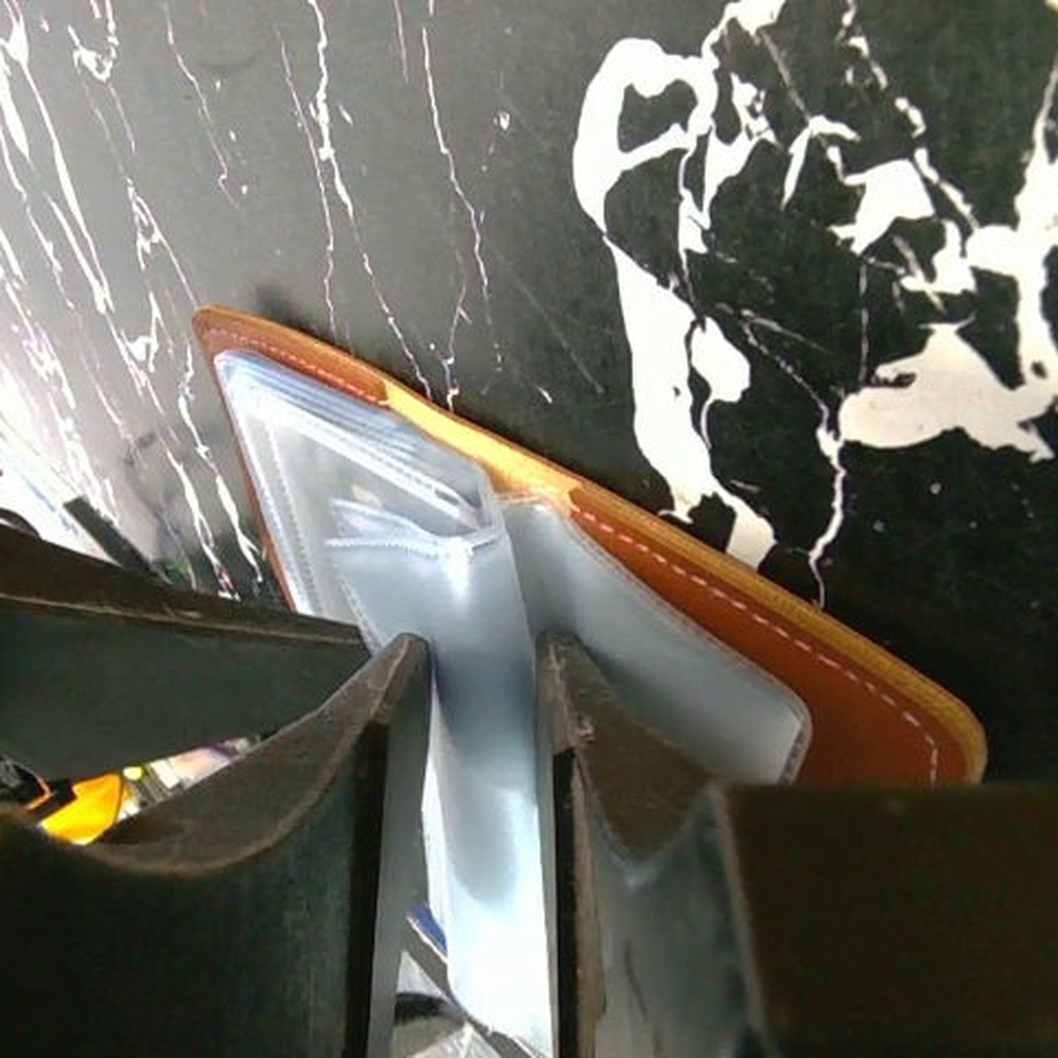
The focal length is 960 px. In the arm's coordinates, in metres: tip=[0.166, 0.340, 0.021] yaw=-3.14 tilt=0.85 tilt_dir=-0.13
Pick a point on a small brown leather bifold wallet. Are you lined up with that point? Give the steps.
Small brown leather bifold wallet: at (446, 541)
Where the gripper would land if it went straight down: (478, 651)
Gap right in the picture ~ -0.009 m
Gap up in the picture ~ 0.017 m
Picture right, in the arm's axes = (cos(yaw), sin(yaw)) = (cos(-3.14), sin(-3.14)) = (-1.000, -0.002)
Picture up, in the arm's axes = (-sin(yaw), cos(yaw)) = (0.002, -1.000)
Move = gap right * picture right + gap up * picture up = -0.009 * (-1.000, -0.002) + 0.017 * (0.002, -1.000) = (0.009, -0.017) m
Target = tip + move = (0.166, 0.340) + (0.009, -0.017) = (0.175, 0.323) m
Length of the move = sqrt(0.009**2 + (-0.017)**2) = 0.019 m
Lined up (within 0.02 m)? 0.019 < 0.02, so yes
